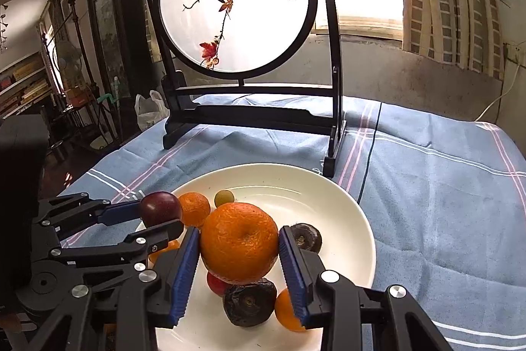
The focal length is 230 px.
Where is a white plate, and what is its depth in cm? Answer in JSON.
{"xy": [205, 342], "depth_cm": 16.2}
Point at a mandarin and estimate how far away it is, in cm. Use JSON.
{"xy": [195, 204], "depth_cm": 26.7}
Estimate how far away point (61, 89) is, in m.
2.76
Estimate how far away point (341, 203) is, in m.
0.24
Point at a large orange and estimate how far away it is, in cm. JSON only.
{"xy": [239, 237], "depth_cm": 11.2}
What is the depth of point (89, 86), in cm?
181.4
